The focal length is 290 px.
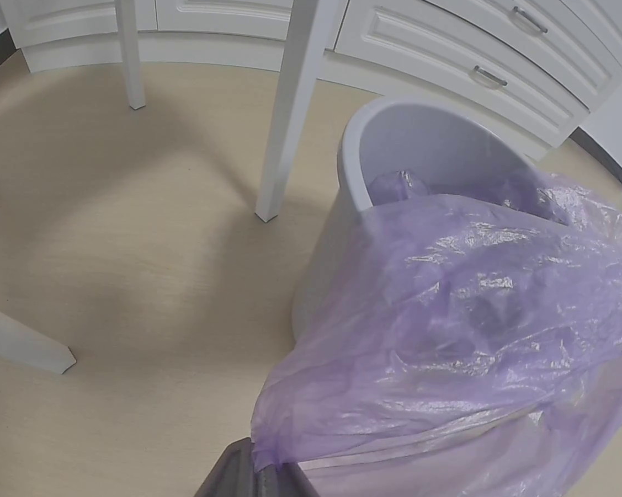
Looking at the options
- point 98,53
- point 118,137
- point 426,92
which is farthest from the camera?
point 426,92

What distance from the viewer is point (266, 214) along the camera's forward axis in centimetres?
40.0

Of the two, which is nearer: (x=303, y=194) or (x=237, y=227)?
(x=237, y=227)

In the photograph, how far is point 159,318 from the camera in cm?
29.8

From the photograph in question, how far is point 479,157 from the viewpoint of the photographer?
25.4 cm

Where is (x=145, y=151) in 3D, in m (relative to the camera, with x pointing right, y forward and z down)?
(-0.269, 0.428, -0.174)

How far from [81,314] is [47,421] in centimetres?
13.7

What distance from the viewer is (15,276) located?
0.260 meters

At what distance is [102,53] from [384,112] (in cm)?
75.2

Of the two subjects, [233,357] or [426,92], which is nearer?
[233,357]

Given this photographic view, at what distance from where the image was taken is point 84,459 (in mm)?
187

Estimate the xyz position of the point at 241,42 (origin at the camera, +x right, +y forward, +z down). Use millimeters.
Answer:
(-138, 591, -485)

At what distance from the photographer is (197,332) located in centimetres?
30.3

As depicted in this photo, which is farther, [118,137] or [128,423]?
[118,137]

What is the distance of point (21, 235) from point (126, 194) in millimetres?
176

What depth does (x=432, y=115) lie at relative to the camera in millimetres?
231

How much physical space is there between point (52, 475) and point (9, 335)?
0.184 meters

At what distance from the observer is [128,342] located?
271 mm

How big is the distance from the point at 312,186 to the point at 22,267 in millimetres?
458

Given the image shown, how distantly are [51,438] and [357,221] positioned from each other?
371 millimetres

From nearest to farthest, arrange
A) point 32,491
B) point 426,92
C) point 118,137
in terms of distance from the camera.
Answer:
1. point 32,491
2. point 118,137
3. point 426,92

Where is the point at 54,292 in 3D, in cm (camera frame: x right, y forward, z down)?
(-32.2, 27.0, 4.5)

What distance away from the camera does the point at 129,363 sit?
260mm
